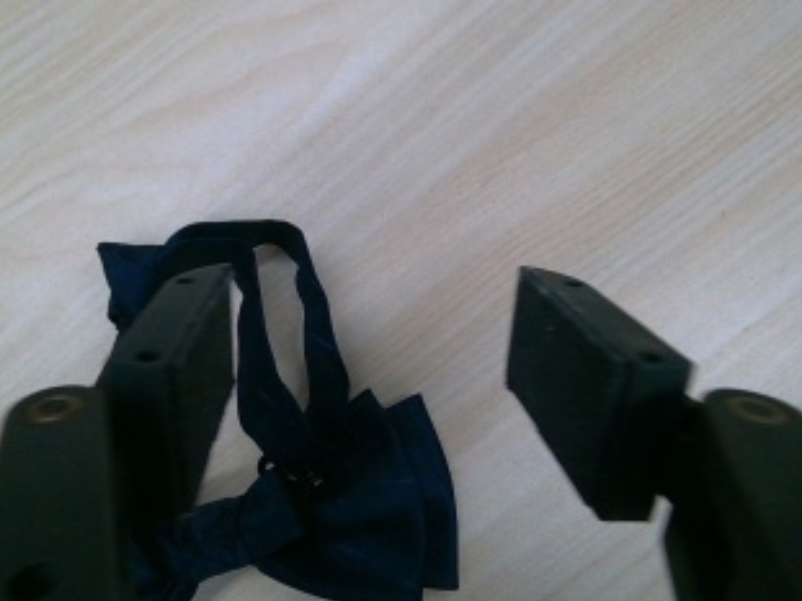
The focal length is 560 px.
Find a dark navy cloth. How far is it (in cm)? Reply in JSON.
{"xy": [339, 522], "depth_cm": 13.3}
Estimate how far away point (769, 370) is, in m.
0.14
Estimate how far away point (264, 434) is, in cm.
13.0
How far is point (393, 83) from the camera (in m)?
0.16
